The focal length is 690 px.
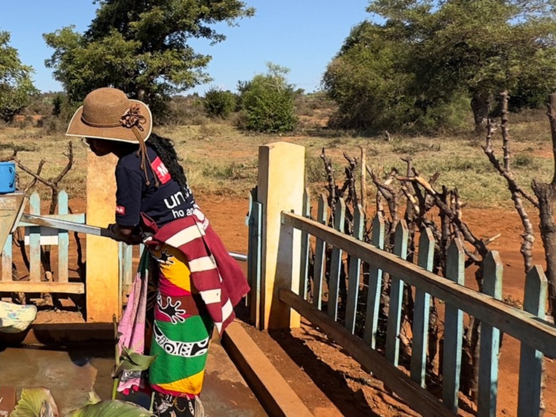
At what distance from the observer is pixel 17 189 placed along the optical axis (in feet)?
10.2

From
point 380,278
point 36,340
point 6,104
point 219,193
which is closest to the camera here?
point 380,278

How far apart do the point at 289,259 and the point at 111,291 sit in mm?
1146

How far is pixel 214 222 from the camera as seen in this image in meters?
8.60

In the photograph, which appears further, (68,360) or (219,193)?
(219,193)

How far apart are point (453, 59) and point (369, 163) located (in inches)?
500

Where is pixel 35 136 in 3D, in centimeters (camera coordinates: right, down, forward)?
(-908, -270, 2499)

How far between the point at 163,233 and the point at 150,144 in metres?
0.36

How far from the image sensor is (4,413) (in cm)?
218

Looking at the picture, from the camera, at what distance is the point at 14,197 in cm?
268

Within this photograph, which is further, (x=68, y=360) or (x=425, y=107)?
(x=425, y=107)

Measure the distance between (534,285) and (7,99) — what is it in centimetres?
2022

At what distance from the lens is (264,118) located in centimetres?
3017

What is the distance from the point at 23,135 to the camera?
1009 inches

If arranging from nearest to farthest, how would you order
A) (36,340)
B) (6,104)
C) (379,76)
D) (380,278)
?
(380,278) < (36,340) < (6,104) < (379,76)

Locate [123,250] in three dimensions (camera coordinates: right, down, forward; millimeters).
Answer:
(-1000, 272, 4371)

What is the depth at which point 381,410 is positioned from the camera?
337 centimetres

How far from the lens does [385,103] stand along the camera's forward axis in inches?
1219

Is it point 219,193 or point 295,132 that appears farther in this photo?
point 295,132

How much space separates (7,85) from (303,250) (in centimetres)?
1855

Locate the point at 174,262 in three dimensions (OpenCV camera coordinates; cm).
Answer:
(-40, 21, 261)

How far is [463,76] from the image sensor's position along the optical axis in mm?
25662

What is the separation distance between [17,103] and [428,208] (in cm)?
1949
